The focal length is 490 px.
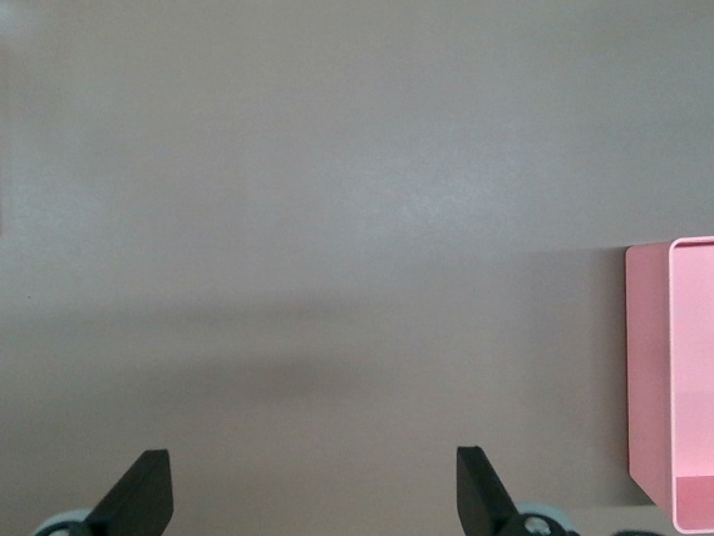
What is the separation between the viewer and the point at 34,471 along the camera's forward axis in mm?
622

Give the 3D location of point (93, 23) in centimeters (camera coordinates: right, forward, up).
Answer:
(-32.6, 59.5, 30.3)

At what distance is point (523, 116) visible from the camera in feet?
1.964

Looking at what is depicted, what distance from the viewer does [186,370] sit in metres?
0.616

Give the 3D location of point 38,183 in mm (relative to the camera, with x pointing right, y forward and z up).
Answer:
(-404, 604, 107)

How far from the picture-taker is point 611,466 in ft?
2.034

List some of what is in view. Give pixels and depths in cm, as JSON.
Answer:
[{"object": "bin", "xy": [697, 375], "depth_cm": 61.0}]

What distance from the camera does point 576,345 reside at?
2.009 feet

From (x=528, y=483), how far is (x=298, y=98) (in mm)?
569

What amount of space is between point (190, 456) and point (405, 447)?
0.920ft

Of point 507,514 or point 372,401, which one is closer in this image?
point 507,514

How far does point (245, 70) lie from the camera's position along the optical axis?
59.7 cm

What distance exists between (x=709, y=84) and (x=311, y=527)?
2.442 ft

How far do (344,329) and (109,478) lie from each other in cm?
36.7

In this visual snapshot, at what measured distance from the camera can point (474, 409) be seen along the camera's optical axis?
0.617 meters

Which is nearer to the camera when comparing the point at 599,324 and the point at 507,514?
the point at 507,514

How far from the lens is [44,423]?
61.9 centimetres
